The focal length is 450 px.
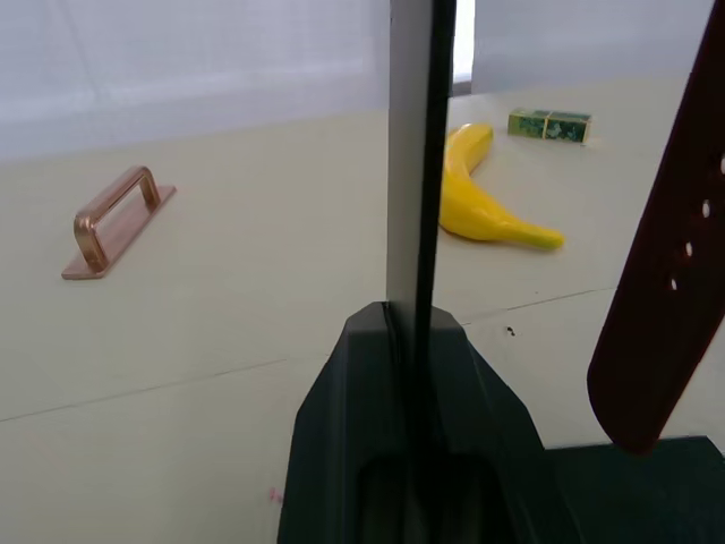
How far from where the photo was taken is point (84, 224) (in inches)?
11.46

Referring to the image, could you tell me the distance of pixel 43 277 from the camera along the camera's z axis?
0.294m

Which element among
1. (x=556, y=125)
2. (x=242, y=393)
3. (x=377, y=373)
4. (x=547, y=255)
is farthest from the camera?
(x=556, y=125)

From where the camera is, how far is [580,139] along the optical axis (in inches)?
15.84

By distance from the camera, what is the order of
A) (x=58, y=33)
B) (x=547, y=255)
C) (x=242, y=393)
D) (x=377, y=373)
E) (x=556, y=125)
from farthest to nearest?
(x=58, y=33) > (x=556, y=125) > (x=547, y=255) > (x=242, y=393) > (x=377, y=373)

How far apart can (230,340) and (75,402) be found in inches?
2.87

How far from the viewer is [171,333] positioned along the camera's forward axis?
0.237 meters

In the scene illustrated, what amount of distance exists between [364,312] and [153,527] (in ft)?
0.406

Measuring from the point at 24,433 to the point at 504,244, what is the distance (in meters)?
0.268

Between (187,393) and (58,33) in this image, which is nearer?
(187,393)

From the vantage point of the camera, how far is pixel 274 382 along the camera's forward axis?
7.98 inches

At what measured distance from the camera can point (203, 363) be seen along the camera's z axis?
21.6 cm

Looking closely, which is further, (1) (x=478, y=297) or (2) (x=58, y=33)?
(2) (x=58, y=33)

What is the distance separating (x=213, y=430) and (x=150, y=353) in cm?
6.7

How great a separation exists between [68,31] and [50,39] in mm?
25

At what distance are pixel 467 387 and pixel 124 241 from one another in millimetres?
316

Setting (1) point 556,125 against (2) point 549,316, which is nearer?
(2) point 549,316

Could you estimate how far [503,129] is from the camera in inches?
17.84

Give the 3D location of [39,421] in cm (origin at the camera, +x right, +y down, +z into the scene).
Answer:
(-13.9, 6.3, 19.4)

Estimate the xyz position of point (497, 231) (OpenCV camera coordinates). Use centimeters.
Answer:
(8.6, -2.7, 26.9)

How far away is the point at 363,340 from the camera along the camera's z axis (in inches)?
3.01

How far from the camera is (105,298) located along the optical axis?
0.885 feet

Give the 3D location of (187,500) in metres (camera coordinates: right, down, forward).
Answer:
(-0.060, 0.080, 0.159)
